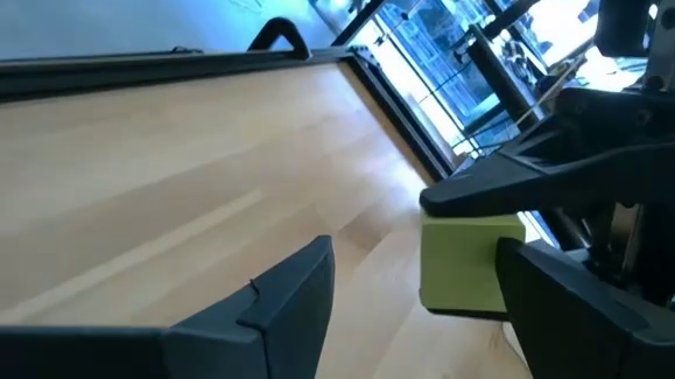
The green block lies ahead of the gripper tips, along the gripper axis, by 0.6cm.
To be in line with the green block, the fingertips should slide 1.7cm right.
